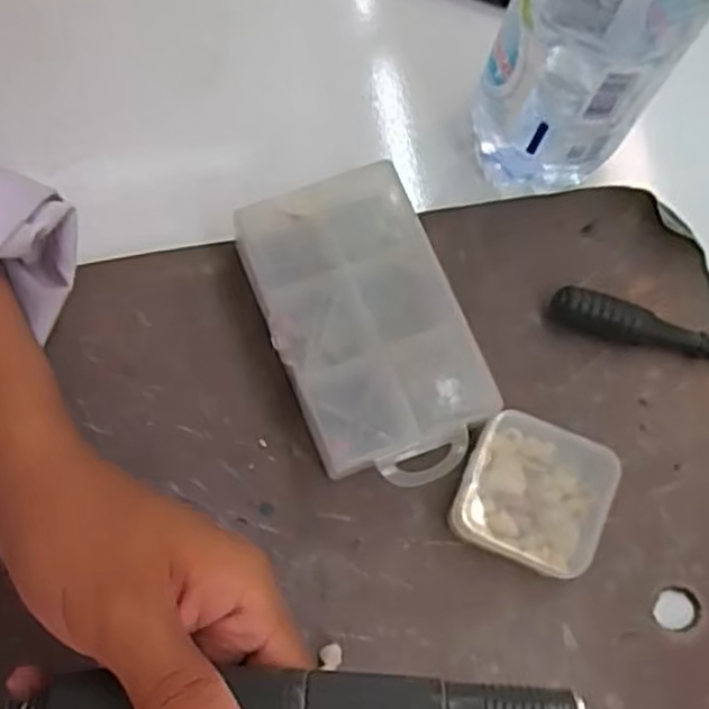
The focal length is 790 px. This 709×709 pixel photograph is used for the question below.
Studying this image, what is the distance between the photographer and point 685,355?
363 mm

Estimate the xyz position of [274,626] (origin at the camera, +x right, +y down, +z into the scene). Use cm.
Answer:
(-2.3, 8.0, 22.4)

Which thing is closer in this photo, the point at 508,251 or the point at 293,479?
the point at 293,479

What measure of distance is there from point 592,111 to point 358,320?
0.382 ft

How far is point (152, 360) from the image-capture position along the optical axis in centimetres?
33.9

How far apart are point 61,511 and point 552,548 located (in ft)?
0.631

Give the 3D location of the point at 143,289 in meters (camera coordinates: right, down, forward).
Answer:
(-0.095, -0.029, 0.349)

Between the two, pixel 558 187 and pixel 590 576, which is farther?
pixel 558 187

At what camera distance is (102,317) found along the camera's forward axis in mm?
341

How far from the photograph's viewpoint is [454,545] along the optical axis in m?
0.326

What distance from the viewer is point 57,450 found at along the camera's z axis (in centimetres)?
23.6

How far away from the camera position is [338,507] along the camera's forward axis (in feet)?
1.067

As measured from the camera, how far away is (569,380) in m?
0.356

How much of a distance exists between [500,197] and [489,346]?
73 millimetres

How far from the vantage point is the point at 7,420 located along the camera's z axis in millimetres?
237

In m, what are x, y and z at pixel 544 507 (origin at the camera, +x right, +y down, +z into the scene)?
(0.074, 0.061, 0.319)

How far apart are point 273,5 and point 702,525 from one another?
0.317 m

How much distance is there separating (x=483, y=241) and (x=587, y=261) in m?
0.047

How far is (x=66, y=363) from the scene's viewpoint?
335 millimetres

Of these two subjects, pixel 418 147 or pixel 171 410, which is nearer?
pixel 171 410

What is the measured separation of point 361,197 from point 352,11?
0.453 ft
